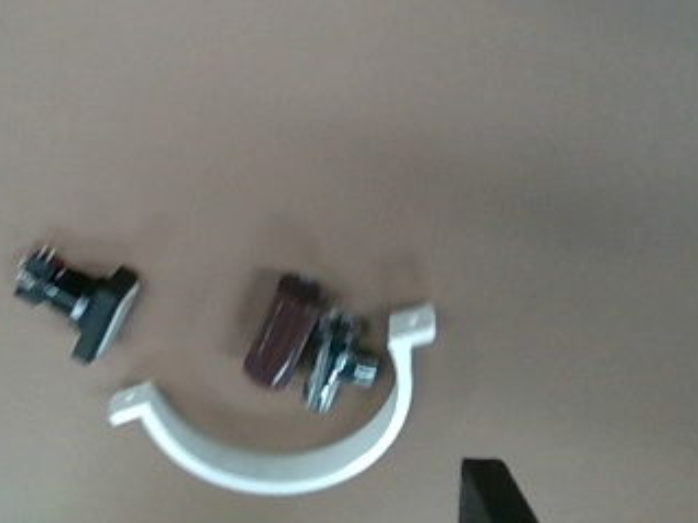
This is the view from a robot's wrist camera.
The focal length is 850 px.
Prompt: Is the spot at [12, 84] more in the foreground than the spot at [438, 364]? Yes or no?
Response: Yes

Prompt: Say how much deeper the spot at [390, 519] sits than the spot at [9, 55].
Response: 16.1 cm

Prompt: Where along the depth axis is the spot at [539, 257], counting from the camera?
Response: 47.4 cm

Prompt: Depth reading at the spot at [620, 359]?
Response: 50.9 cm

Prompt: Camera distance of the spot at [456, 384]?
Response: 51.6 cm

